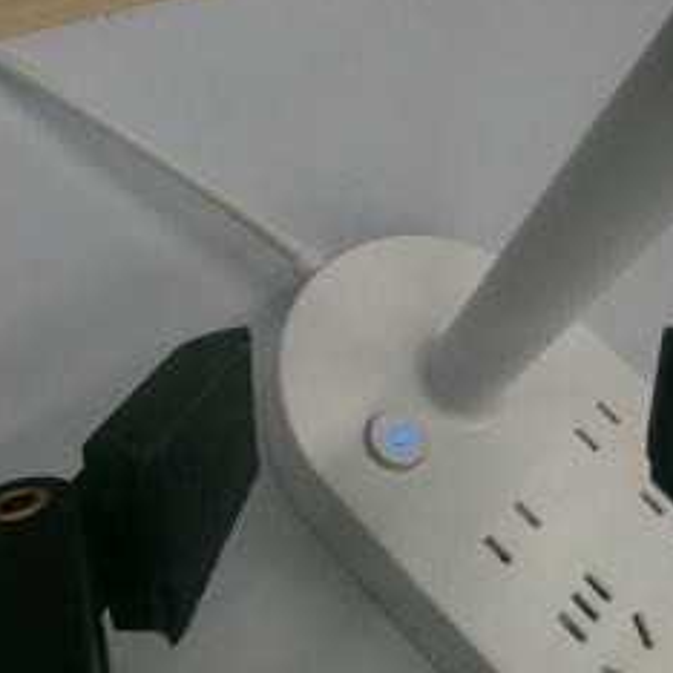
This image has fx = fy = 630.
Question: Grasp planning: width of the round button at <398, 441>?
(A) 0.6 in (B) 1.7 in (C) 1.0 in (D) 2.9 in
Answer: A

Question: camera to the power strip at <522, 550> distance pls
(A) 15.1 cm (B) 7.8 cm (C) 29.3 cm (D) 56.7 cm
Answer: A

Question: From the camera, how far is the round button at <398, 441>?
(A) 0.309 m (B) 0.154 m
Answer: B

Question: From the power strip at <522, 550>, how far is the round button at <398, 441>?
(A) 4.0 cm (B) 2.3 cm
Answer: A

